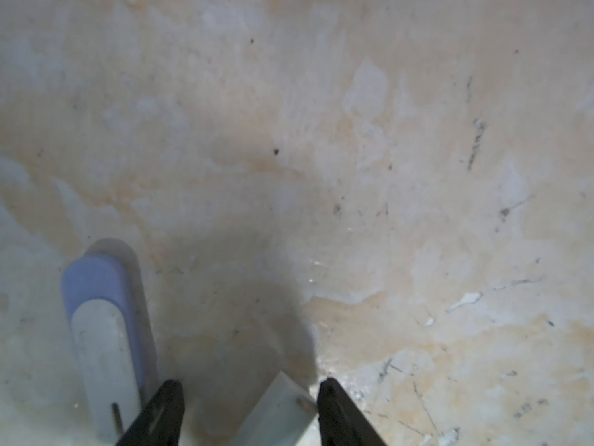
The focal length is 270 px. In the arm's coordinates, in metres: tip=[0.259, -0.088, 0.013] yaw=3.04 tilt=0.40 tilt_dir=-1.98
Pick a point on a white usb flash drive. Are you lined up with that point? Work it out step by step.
White usb flash drive: at (274, 417)
Where the gripper would land: (256, 381)
Gap right in the picture ≈ 0.006 m
Gap up in the picture ≈ -0.007 m
Picture right, in the arm's axes = (cos(yaw), sin(yaw)) = (cos(3.04), sin(3.04)) = (-0.995, 0.101)
Picture up, in the arm's axes = (-sin(yaw), cos(yaw)) = (-0.101, -0.995)
Move = gap right × picture right + gap up × picture up = 0.006 × (-0.995, 0.101) + (-0.007) × (-0.101, -0.995) = (-0.005, 0.008) m
New position = tip + move = (0.259, -0.088) + (-0.005, 0.008) = (0.254, -0.080) m
Length of the move = √((-0.005)² + 0.008²) = 0.009 m
Lined up (within 0.02 m)? 0.009 < 0.02, so yes
